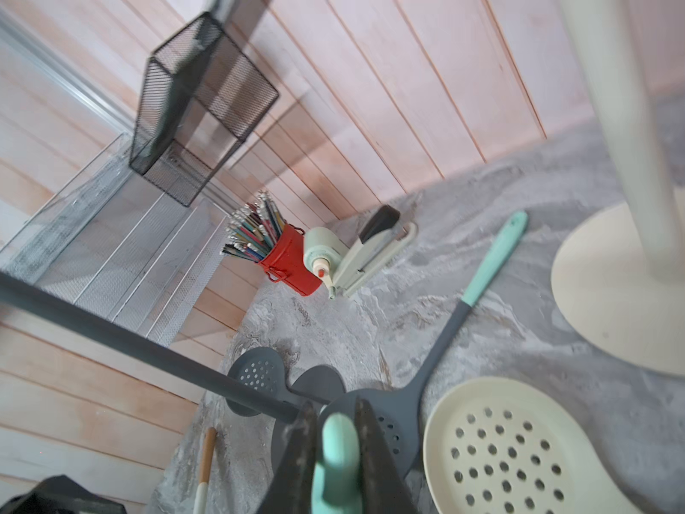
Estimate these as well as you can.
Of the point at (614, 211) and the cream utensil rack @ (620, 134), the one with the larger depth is the point at (614, 211).
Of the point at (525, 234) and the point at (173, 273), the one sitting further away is the point at (173, 273).
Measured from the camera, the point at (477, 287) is 30.0 centimetres away.
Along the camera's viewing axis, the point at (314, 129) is 51.9 centimetres out.
